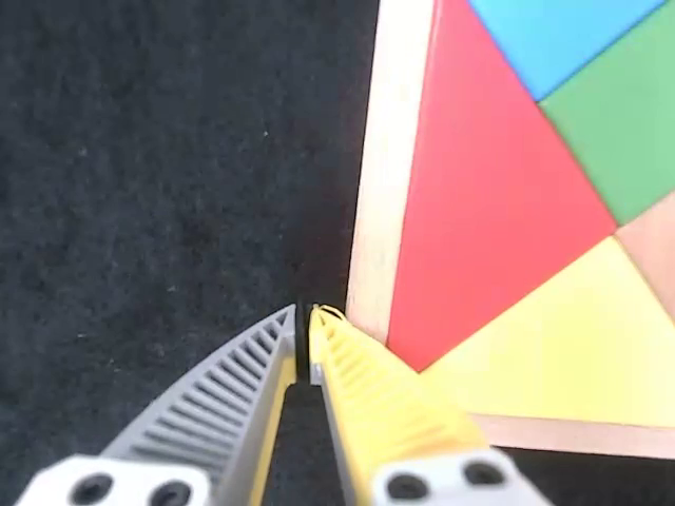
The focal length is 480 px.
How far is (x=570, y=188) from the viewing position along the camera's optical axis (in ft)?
0.40

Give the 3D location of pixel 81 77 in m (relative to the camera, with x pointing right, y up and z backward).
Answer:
(-0.056, 0.039, -0.111)

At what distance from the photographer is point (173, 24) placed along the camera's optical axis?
10.7 centimetres

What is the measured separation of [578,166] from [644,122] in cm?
1.9

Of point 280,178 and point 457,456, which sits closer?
point 457,456

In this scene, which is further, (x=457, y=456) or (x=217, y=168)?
(x=217, y=168)

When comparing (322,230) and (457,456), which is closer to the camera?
(457,456)

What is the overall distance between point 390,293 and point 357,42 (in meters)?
0.06

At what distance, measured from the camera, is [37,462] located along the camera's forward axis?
13.3 cm

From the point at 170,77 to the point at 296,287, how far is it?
0.06 metres

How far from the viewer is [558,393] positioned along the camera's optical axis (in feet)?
0.42

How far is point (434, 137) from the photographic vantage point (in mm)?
117

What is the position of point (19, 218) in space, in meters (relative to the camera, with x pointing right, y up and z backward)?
(-0.074, 0.007, -0.117)

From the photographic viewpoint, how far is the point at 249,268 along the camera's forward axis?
0.397 feet

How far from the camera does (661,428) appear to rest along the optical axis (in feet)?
0.43

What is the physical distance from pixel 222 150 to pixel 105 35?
0.116 ft

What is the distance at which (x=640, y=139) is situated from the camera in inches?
4.73

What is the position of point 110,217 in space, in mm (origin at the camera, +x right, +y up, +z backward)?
(-52, 7, -117)

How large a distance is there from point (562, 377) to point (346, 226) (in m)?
0.07

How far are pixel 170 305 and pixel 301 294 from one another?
0.03 meters

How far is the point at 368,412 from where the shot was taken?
9.0cm
